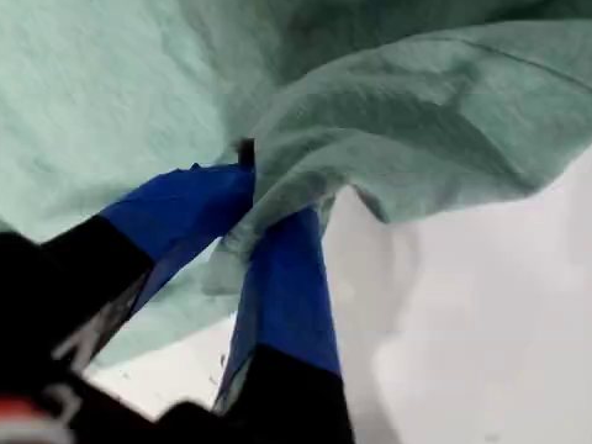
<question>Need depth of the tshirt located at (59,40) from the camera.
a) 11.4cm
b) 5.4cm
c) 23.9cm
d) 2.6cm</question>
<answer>c) 23.9cm</answer>
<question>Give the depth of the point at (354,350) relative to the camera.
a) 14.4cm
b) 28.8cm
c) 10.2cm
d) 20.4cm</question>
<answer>b) 28.8cm</answer>
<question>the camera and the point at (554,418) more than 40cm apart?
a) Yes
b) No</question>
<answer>b) No</answer>
